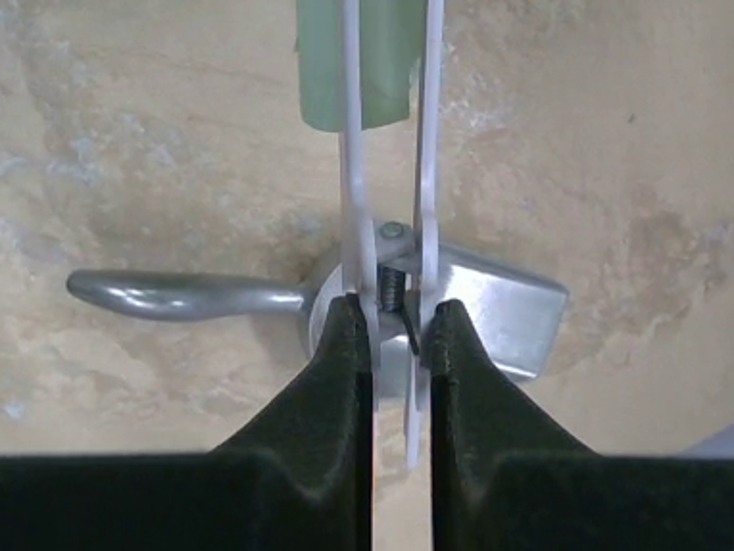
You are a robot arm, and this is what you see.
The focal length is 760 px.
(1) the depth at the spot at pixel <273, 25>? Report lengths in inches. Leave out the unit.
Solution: 12.4
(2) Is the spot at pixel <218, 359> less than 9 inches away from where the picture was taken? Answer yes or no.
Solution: no
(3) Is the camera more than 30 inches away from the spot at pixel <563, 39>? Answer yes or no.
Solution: no
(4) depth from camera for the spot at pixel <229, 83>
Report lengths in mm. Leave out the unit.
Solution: 318
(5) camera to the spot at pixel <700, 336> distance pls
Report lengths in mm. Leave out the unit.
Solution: 474
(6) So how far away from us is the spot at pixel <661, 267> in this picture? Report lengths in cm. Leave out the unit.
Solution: 44.1
